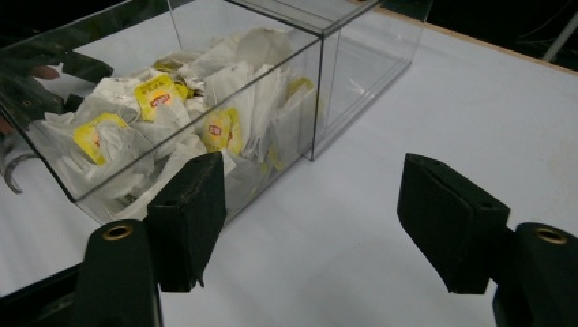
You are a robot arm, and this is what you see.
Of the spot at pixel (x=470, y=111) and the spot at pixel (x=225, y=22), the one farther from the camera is the spot at pixel (x=470, y=111).
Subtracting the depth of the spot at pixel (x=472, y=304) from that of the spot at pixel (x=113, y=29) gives five centimetres.
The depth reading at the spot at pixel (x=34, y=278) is nineteen centimetres.
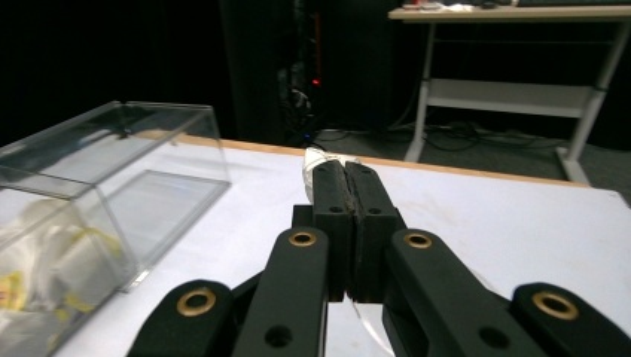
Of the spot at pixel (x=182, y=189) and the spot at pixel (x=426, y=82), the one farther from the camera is the spot at pixel (x=426, y=82).
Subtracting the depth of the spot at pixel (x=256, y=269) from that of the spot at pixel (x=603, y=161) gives one hundred twenty-seven centimetres.
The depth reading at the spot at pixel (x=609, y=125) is one hundred sixty-one centimetres.
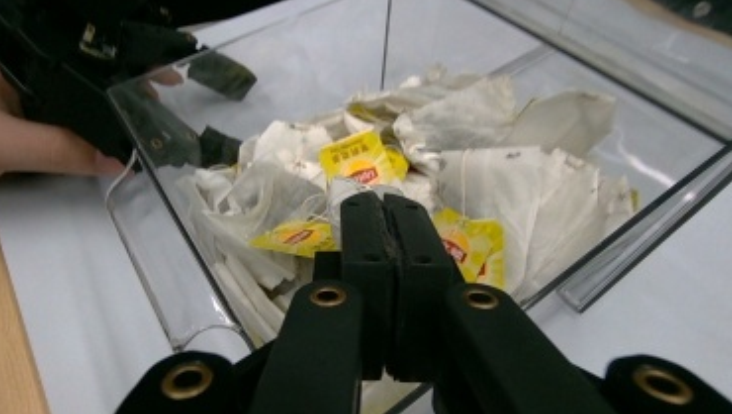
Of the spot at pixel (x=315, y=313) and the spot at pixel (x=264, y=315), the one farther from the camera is the spot at pixel (x=264, y=315).
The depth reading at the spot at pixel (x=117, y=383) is eighteen centimetres.
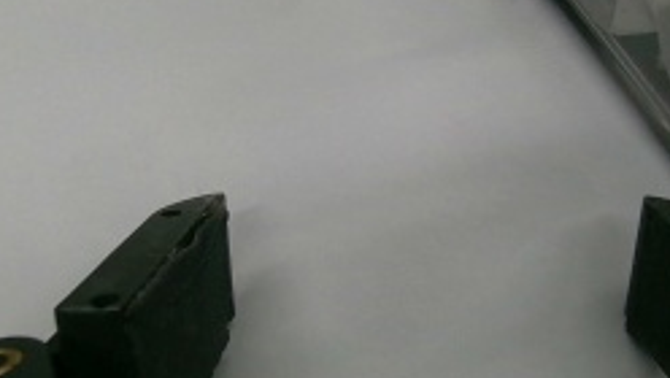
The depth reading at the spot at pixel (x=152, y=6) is nineteen centimetres.
